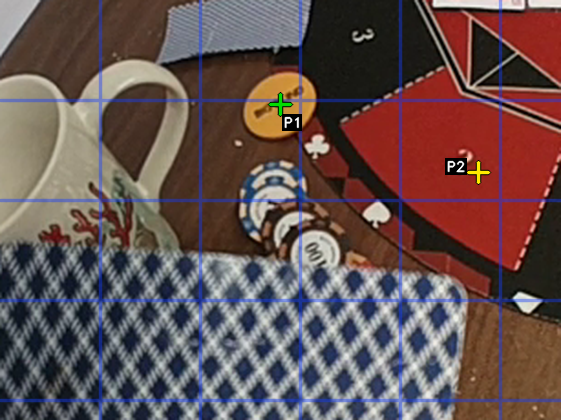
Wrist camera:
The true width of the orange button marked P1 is 49 millimetres.
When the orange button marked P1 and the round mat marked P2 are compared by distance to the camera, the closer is the round mat.
